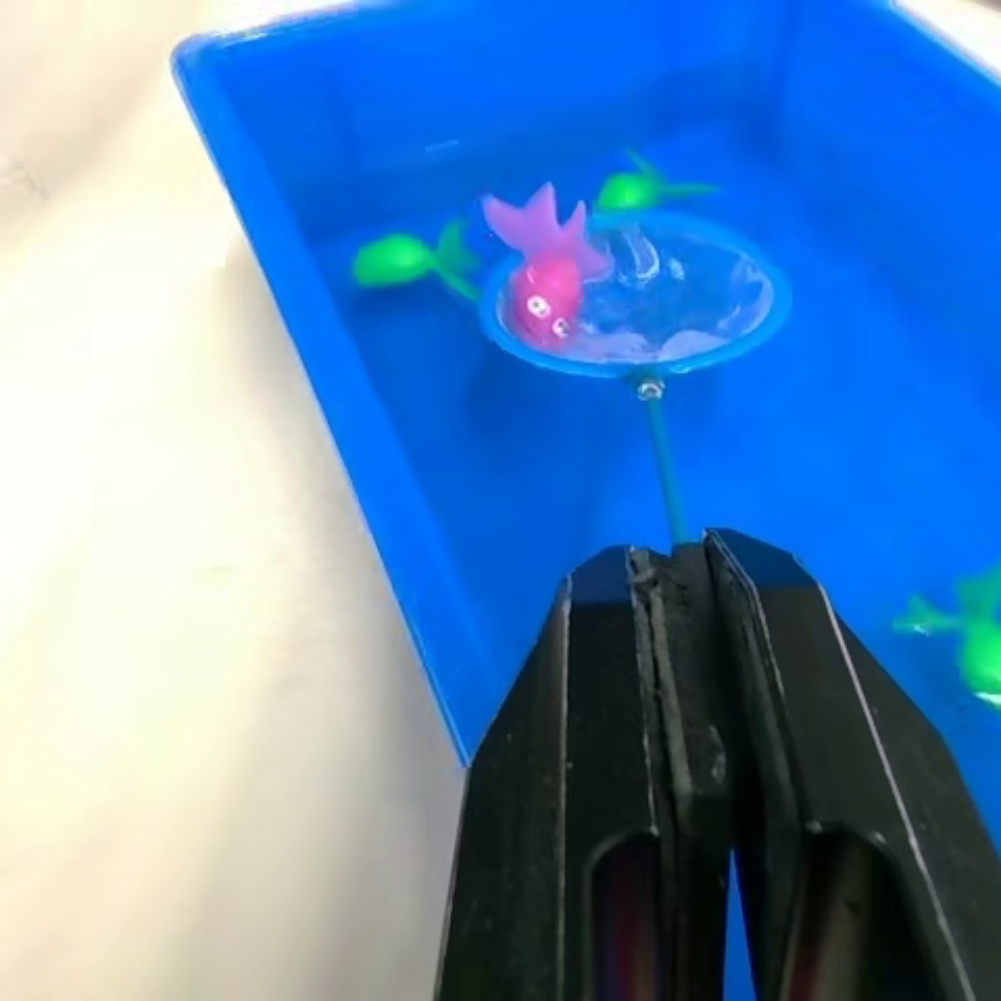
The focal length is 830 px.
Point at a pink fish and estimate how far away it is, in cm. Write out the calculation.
Position in the image: (564, 261)
Endpoints: (514, 273), (602, 254)
Apparent size = √((602 - 514)² + (273 - 254)²) = 90 px
Physical size ≈ 2.5 cm
Distance from the camera = focal length × physical size / apparent size = 830 × 2.5 / 90 = 23.1 cm
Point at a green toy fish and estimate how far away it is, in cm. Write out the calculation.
Position in the image: (401, 259)
Endpoints: (366, 248), (475, 262)
Apparent size = √((475 - 366)² + (262 - 248)²) = 110 px
Physical size ≈ 3.4 cm
Distance from the camera = focal length × physical size / apparent size = 830 × 3.4 / 110 = 25.7 cm
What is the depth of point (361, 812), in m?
0.19
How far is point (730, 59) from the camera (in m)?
0.29
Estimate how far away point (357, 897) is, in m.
0.18
